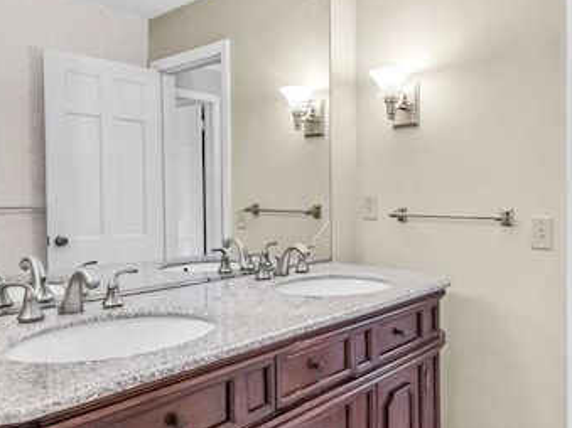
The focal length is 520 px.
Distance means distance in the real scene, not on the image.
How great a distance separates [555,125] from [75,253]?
160cm

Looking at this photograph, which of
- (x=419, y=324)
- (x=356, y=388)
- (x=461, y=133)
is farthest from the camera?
(x=461, y=133)

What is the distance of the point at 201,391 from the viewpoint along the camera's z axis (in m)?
1.04

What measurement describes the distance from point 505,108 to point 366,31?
78cm

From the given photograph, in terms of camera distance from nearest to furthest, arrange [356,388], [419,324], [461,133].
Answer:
[356,388] → [419,324] → [461,133]

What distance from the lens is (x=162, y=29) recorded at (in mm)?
1682

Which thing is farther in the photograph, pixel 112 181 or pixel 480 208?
pixel 480 208

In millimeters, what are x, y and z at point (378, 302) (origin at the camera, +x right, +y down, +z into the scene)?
(268, 252, 1463)

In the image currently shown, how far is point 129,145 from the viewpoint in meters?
1.63

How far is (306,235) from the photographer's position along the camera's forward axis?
7.19 ft

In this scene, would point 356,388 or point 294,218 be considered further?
point 294,218

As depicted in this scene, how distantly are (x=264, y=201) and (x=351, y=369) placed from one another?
845mm

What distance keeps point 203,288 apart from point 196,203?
30cm

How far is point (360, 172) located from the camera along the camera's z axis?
7.83 feet

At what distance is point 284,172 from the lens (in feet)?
6.93

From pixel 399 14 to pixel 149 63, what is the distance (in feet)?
3.73

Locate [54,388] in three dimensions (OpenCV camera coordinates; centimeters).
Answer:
(-36, 27, 86)

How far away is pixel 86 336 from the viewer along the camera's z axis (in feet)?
4.27

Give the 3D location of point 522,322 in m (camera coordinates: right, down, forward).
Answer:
(0.88, 0.40, 1.86)

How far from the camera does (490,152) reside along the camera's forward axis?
192 cm

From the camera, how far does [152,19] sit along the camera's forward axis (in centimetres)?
166

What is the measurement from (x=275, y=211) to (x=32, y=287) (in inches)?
38.0

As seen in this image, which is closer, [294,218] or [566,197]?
[566,197]
